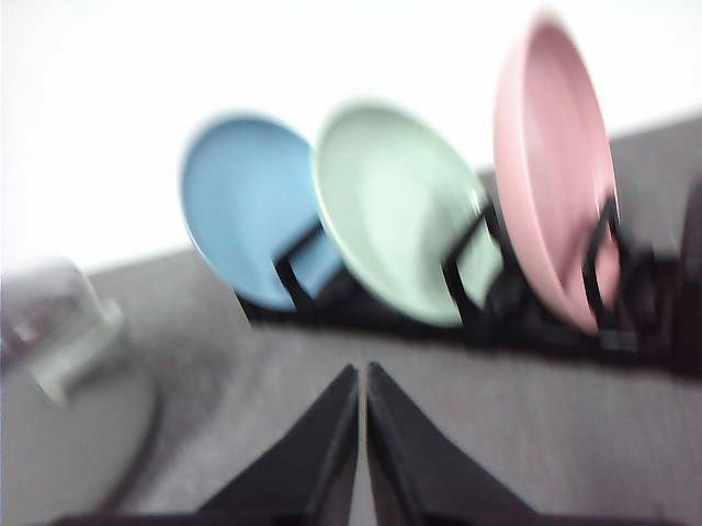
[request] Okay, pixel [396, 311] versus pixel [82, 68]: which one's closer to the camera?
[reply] pixel [396, 311]
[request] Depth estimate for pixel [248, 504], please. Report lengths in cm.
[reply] roughly 6.8 centimetres
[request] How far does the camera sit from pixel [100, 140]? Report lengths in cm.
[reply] roughly 77.9 centimetres
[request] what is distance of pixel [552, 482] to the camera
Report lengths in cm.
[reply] roughly 27.4 centimetres
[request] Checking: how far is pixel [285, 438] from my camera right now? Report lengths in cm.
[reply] roughly 8.7 centimetres
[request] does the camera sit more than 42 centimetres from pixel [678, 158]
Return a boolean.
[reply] true
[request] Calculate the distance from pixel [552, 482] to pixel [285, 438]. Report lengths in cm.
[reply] roughly 23.9 centimetres
